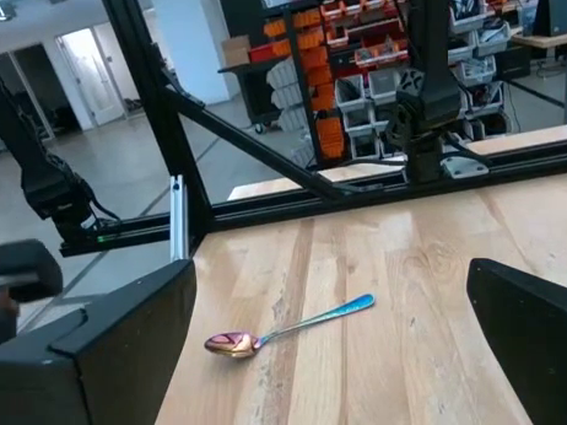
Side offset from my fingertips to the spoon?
0.063 m to the left.
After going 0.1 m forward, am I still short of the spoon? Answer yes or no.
Yes.
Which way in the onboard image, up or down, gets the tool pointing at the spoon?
Down.
